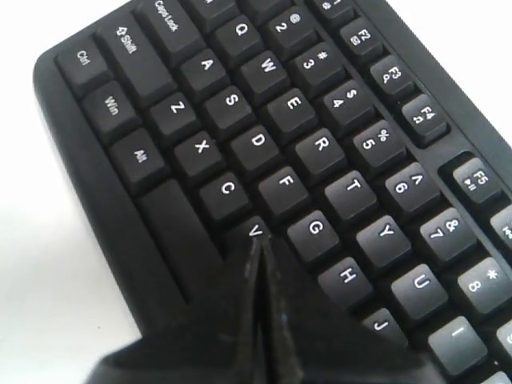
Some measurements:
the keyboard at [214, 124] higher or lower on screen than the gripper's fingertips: higher
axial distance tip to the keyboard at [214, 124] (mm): 46
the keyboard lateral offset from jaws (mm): 17 left
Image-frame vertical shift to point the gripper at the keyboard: up
